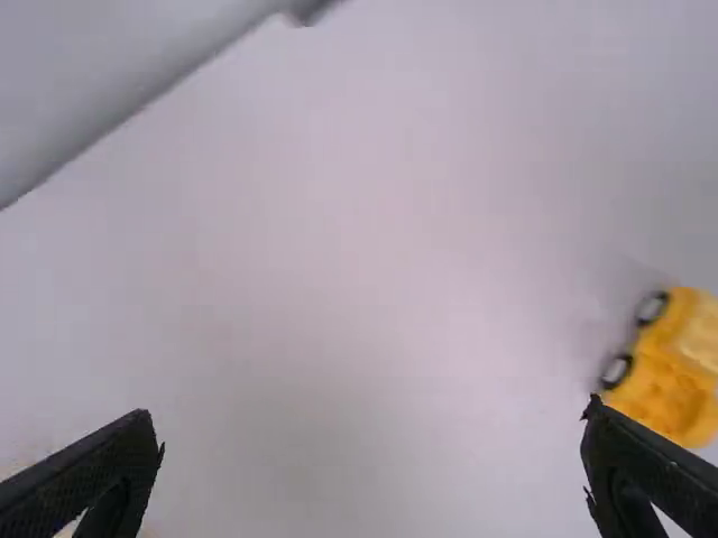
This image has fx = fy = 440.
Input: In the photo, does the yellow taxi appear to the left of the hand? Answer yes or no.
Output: No.
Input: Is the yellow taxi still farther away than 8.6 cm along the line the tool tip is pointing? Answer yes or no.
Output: Yes.
